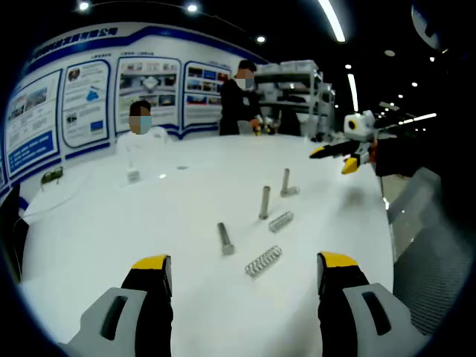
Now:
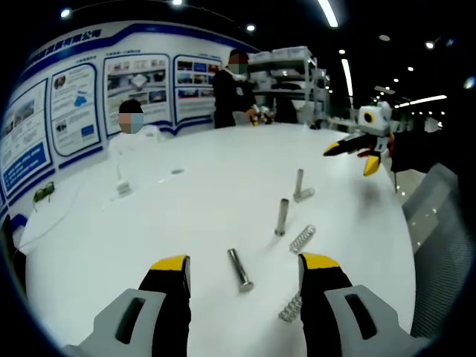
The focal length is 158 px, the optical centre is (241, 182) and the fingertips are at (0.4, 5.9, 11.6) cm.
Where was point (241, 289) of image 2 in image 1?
[224, 251]
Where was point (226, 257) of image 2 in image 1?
[215, 229]
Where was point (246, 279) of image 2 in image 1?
[229, 243]
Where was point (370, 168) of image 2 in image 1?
[348, 167]
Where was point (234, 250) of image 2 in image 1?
[222, 224]
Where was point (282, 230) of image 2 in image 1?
[265, 215]
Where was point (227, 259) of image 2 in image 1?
[216, 230]
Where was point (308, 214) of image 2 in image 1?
[290, 206]
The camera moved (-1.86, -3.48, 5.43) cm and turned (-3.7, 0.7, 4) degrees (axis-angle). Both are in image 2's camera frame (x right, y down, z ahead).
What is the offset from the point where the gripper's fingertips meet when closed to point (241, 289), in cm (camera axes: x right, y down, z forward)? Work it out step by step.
In image 1: (224, 251)
Lens distortion: too large to triangulate
Estimated depth ~ 14.1 cm
Right of the camera ~ -0.1 cm
Down from the camera ~ 11.5 cm
Offset = (right, down, depth) - fingertips = (-0.1, 11.5, 14.1) - (0.4, 5.9, 11.6) = (-0.5, 5.6, 2.5) cm
Between the fingers? no
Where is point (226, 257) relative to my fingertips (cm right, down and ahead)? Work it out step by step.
In image 1: (215, 229)
Lens distortion: too large to triangulate
Estimated depth ~ 18.5 cm
Right of the camera ~ -2.0 cm
Down from the camera ~ 9.6 cm
Offset = (right, down, depth) - fingertips = (-2.0, 9.6, 18.5) - (0.4, 5.9, 11.6) = (-2.4, 3.7, 6.9) cm
Between the fingers? no
